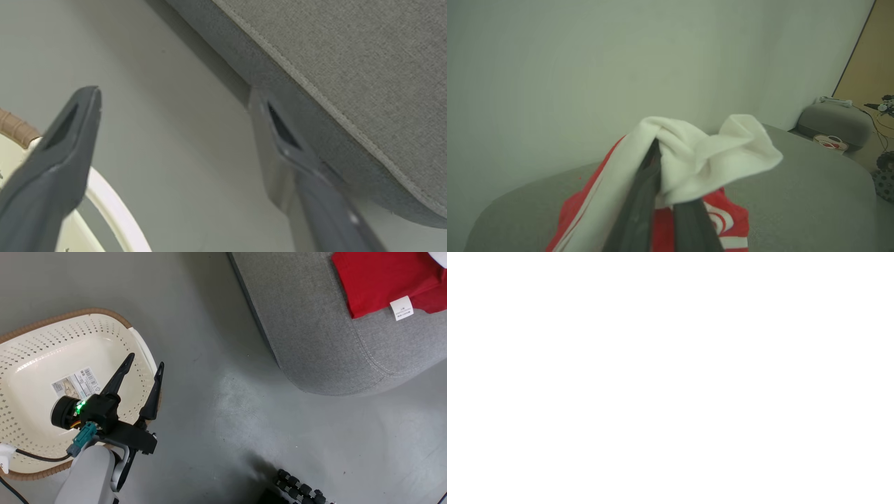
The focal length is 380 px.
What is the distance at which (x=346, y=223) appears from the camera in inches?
3.31

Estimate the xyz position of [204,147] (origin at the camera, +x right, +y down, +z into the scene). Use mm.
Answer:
(-21, 25, 433)

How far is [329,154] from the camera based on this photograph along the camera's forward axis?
427 millimetres

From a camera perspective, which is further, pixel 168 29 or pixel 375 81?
pixel 168 29

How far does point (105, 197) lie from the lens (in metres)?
0.183

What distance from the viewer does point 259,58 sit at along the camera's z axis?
0.405 metres

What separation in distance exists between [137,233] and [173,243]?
187 millimetres

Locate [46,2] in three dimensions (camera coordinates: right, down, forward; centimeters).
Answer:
(-21.9, -15.3, 42.9)

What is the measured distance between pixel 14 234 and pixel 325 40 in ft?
1.080

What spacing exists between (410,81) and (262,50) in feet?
0.452

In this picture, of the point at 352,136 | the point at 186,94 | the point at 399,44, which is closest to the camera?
the point at 399,44

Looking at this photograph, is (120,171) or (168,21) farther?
(168,21)

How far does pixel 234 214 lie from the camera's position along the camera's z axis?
0.406 m

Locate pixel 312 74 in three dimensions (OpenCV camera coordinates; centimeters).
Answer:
(8.7, -5.1, 37.3)

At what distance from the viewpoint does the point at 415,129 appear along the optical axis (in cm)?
34.3

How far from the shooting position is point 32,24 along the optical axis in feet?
1.319

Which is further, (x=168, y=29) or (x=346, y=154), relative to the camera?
(x=168, y=29)

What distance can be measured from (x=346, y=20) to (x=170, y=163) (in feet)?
0.722

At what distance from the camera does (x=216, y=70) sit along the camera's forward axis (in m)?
0.510

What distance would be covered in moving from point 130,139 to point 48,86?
10.4 cm

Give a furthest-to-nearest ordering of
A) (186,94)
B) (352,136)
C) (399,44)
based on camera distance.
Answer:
(186,94)
(352,136)
(399,44)

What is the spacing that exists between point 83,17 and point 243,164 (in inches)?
10.60

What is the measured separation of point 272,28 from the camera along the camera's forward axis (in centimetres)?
37.6
